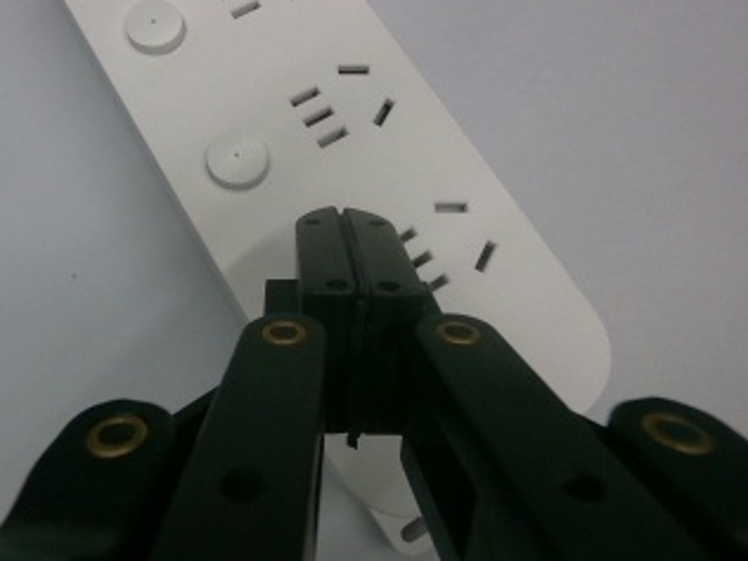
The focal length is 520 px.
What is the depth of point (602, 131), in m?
0.16
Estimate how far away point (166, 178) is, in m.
0.12
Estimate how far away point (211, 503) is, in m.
0.05
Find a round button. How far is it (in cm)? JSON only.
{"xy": [155, 22], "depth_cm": 12.9}
